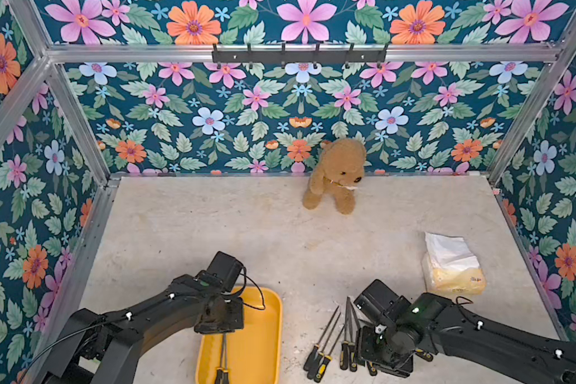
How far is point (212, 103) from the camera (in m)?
1.087
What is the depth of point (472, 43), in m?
0.954
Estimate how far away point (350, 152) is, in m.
0.998
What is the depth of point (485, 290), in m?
0.967
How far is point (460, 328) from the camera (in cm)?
56.3
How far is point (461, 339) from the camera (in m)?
0.553
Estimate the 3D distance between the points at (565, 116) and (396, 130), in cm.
39.2
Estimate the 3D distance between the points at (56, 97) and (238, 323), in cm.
72.6
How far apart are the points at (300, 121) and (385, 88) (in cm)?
24.0
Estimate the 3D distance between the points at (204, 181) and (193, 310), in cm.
64.6
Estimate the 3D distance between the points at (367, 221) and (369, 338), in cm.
41.9
